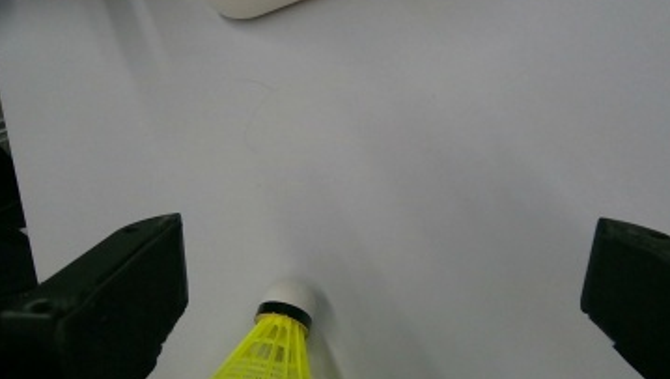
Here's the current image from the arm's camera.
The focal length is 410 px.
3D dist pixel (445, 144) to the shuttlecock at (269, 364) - 15.8 cm
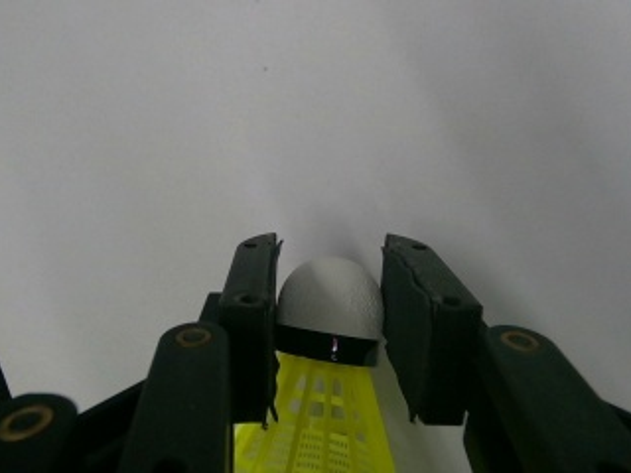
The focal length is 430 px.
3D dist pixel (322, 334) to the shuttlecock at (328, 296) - 0.8 cm
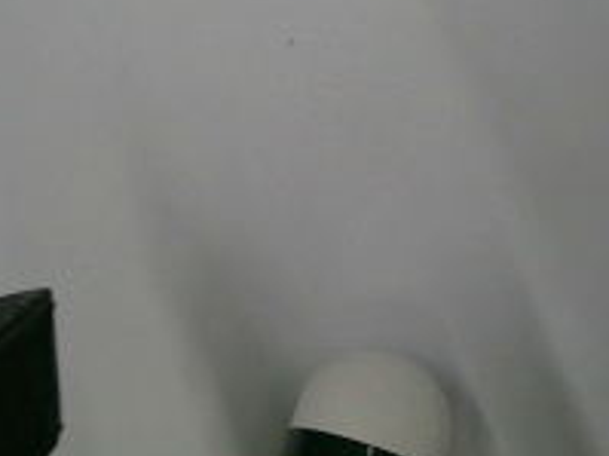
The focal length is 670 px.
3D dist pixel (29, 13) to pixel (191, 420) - 9.9 cm
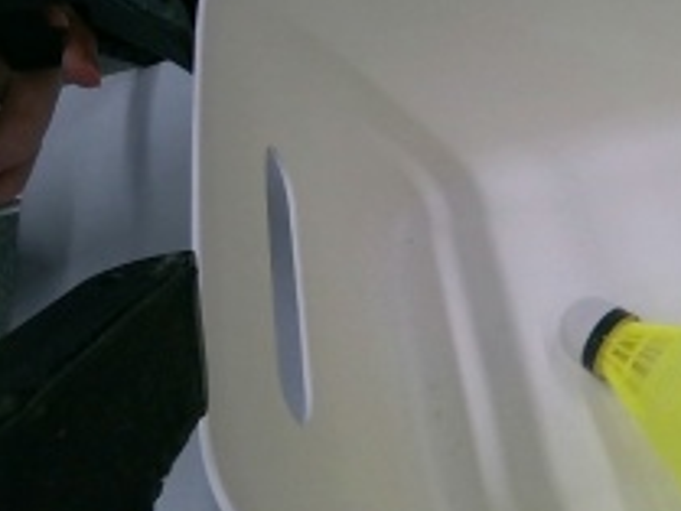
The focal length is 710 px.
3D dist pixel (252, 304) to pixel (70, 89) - 28.7 cm
